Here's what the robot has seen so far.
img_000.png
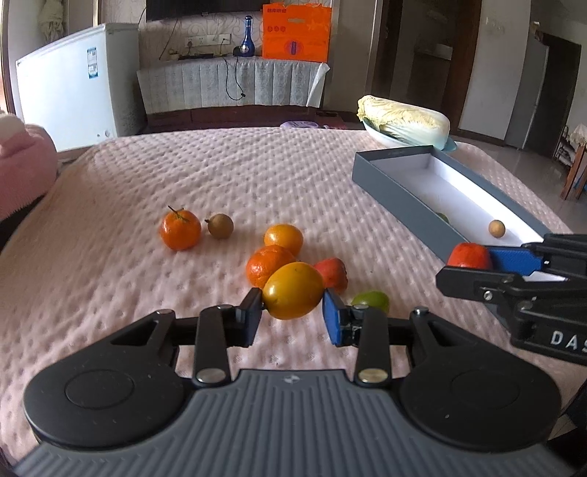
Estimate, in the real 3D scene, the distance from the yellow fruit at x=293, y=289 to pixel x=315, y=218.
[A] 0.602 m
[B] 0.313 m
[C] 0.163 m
C
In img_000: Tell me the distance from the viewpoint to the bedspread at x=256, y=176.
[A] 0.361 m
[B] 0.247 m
A
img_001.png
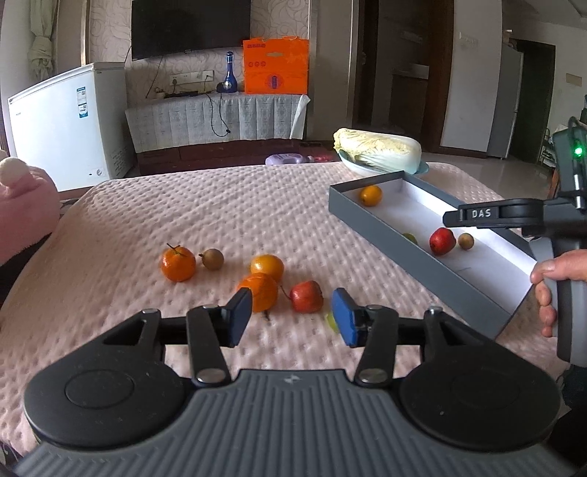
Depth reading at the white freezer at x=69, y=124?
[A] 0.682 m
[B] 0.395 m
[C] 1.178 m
C
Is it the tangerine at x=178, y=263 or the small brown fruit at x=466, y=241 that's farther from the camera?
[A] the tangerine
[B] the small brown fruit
B
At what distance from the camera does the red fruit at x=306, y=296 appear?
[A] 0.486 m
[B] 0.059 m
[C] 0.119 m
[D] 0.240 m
D
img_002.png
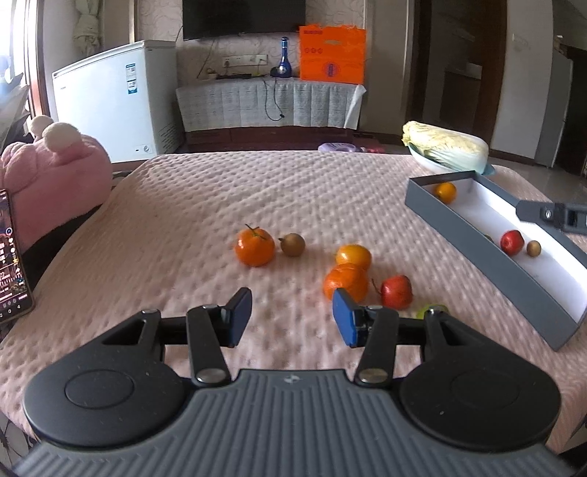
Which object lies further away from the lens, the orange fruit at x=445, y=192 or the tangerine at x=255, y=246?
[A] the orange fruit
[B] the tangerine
A
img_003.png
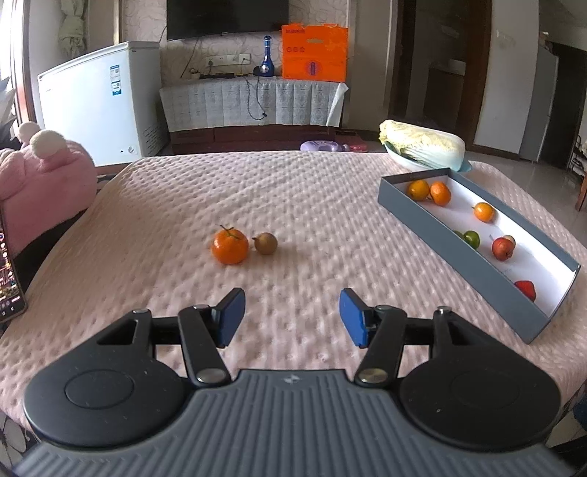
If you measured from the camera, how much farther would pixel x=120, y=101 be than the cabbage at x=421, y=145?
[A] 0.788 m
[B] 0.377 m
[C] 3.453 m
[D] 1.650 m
A
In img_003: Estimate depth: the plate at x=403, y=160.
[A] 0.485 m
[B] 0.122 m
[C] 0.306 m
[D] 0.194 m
A
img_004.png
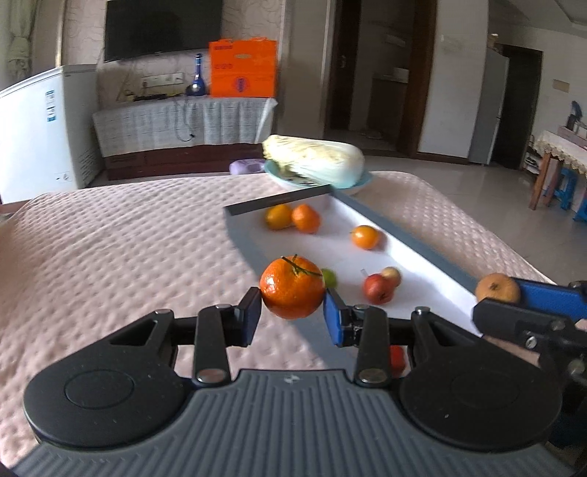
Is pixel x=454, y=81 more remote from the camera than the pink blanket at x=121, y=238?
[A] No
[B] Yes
B
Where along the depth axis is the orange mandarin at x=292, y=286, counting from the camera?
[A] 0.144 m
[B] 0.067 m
A
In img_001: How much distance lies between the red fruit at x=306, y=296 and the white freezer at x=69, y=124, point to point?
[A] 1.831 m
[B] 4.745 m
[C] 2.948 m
A
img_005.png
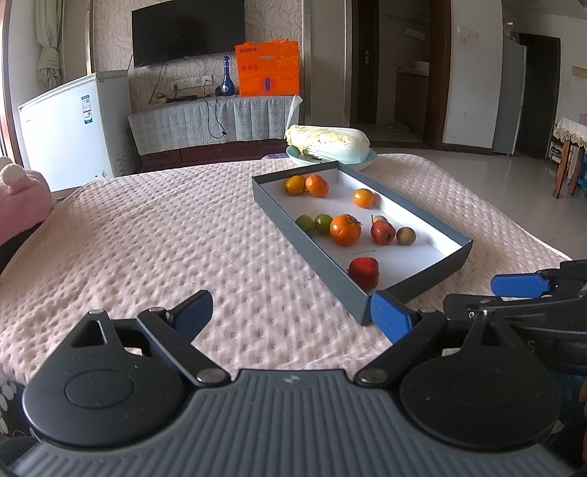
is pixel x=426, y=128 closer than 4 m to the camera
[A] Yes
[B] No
A
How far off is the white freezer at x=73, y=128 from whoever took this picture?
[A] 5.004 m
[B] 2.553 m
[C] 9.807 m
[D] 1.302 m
D
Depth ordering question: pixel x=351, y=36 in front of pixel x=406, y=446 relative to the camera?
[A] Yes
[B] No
B
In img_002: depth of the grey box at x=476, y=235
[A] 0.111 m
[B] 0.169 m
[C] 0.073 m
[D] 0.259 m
D
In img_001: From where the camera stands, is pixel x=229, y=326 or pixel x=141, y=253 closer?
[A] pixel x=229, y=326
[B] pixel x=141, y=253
A
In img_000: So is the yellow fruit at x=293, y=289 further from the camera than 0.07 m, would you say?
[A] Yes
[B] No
A
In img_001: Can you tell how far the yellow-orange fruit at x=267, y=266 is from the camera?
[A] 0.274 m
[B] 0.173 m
A
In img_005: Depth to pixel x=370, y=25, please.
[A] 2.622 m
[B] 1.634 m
A
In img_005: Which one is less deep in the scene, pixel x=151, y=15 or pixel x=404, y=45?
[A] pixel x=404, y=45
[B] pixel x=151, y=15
B
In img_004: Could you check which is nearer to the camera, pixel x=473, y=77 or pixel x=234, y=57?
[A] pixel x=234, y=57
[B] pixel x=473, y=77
A
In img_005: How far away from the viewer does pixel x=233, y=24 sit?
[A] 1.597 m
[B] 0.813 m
A
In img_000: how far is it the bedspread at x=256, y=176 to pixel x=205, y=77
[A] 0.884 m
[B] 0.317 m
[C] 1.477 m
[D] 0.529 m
C
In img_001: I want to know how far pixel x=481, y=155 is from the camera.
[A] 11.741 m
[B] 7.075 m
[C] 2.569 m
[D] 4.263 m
C
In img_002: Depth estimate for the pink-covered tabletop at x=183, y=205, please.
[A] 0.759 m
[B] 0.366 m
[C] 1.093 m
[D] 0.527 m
B
